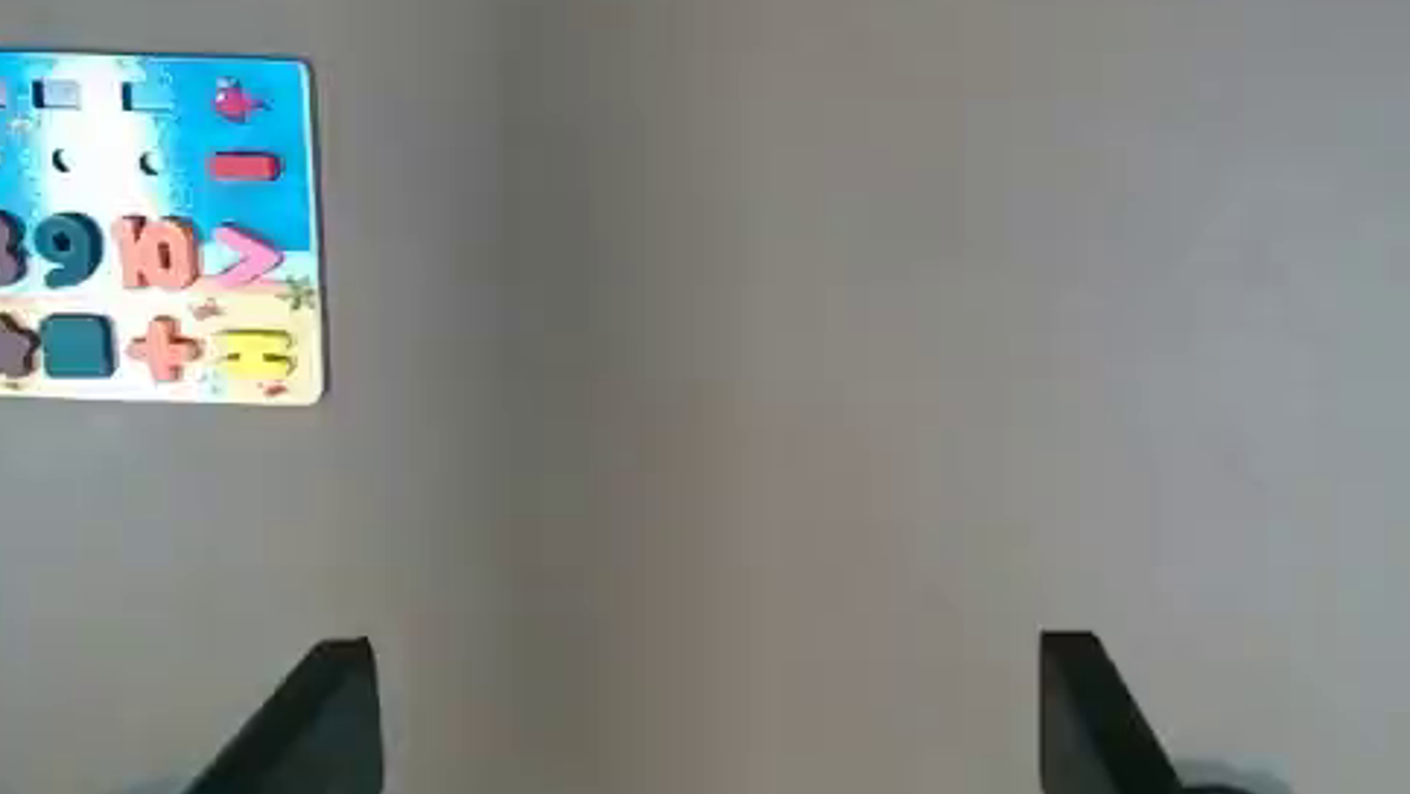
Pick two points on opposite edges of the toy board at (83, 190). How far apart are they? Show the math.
Real size ≈ 17.8 cm
Opposite edges: (77, 395), (88, 54)
Apparent size = √((88 - 77)² + (395 - 54)²) = 341 px
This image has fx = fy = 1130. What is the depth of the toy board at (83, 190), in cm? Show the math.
Distance from the camera = focal length · real size / apparent size = 1130 · 17.8 / 341 = 59.0 cm
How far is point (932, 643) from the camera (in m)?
0.606
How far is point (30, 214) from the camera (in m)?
0.571
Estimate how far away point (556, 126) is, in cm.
56.1
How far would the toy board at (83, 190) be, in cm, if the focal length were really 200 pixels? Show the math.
Distance from the camera = focal length · real size / apparent size = 200 · 17.8 / 341 = 10.4 cm
